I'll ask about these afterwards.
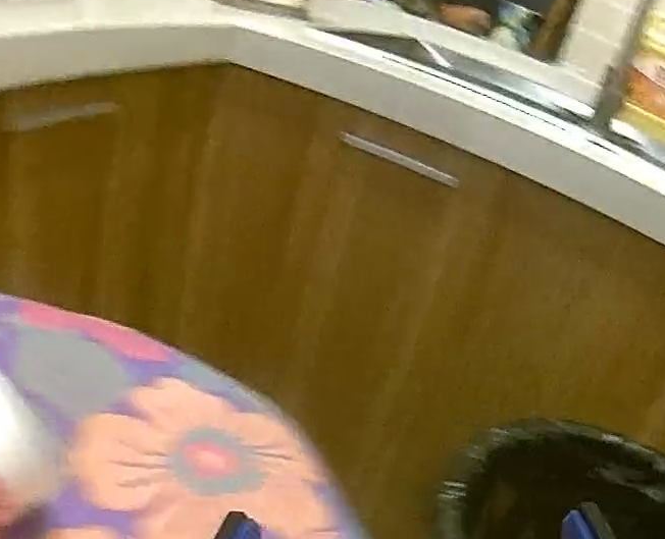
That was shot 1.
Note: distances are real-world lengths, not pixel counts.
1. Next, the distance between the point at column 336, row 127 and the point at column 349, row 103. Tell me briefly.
It's about 36mm.
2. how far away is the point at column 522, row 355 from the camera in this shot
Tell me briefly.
It's roughly 711mm from the lens.
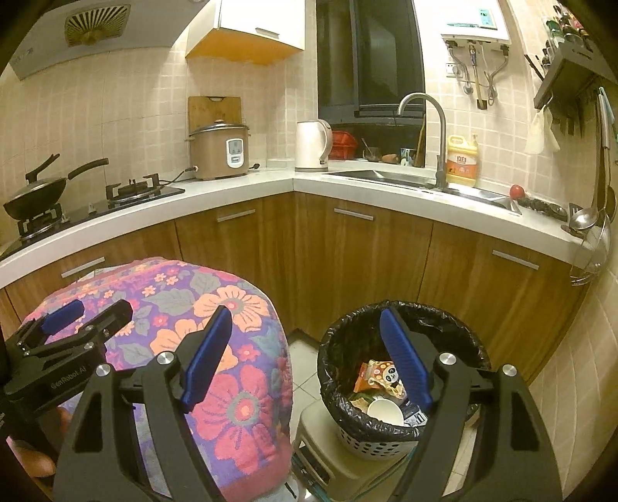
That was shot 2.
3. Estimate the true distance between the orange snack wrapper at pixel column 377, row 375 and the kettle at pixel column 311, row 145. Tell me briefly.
approx 907mm
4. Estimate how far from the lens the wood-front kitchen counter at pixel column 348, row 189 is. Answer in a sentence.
The camera is 694mm from the wood-front kitchen counter at pixel column 348, row 189.
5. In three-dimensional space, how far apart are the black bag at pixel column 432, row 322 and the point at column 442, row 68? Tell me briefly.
Just about 1130mm.
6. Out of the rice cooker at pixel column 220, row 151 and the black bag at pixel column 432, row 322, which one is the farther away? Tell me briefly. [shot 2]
The rice cooker is further.
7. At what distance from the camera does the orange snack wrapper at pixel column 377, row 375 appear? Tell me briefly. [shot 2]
About 384mm from the camera.
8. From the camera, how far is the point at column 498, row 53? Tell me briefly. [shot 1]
Looks like 1142mm.
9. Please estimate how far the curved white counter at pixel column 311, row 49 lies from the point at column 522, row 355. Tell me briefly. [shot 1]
439mm or so.
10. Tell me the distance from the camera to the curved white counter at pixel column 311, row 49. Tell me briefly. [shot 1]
Looks like 705mm.
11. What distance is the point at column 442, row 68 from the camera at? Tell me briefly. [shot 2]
Depth: 735mm.
